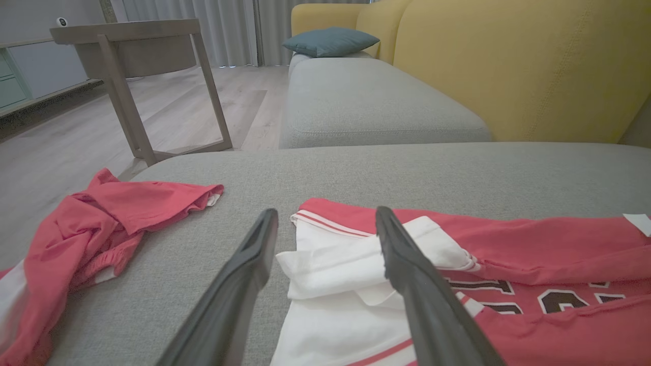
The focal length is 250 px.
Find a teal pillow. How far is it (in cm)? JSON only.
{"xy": [333, 42], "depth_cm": 152.6}
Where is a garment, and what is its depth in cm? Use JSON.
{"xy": [89, 234], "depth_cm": 22.7}
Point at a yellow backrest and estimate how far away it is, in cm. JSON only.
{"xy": [541, 61], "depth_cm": 54.4}
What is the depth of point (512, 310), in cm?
18.7
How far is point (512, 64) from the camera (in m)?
0.622
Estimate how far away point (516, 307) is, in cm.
18.9
